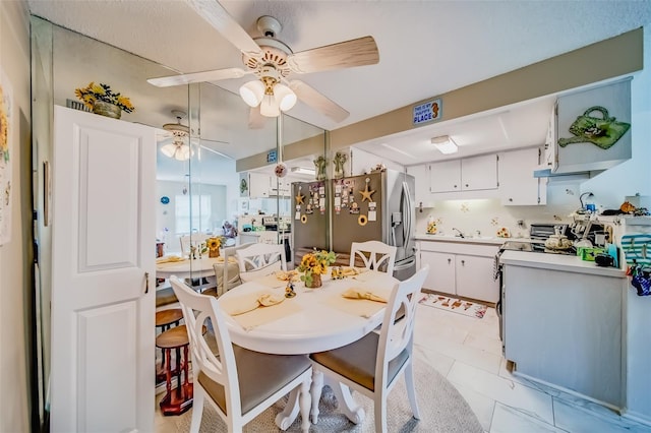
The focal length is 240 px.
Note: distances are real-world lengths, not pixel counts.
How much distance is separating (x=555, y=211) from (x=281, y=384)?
4128mm

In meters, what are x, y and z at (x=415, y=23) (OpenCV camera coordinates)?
(0.54, -1.16, 1.42)

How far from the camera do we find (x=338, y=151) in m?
3.35

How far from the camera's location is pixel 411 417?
4.98 ft

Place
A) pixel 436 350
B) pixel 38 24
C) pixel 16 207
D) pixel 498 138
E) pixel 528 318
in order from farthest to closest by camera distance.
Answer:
pixel 498 138 → pixel 436 350 → pixel 528 318 → pixel 38 24 → pixel 16 207

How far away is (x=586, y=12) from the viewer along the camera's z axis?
135 centimetres

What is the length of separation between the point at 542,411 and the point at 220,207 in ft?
9.52

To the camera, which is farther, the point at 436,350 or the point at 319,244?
the point at 319,244

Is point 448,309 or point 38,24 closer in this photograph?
point 38,24

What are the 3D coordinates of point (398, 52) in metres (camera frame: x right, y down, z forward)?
(0.51, -1.16, 1.67)

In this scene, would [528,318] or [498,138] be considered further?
[498,138]

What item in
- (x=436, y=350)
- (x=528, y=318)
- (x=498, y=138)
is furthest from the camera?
(x=498, y=138)

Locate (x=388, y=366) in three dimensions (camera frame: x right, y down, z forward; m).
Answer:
(0.32, 0.77, 1.22)

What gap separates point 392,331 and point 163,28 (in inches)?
86.8

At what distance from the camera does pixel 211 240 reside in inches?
86.4

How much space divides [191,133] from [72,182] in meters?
1.04

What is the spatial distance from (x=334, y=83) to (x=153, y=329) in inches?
88.3

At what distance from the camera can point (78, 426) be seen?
1.18 m

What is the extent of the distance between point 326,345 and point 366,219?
6.58 feet

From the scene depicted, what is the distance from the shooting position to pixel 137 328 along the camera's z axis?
4.35 feet

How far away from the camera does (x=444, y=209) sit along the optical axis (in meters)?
4.30

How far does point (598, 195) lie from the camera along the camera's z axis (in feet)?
9.25

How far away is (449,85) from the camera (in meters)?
2.11
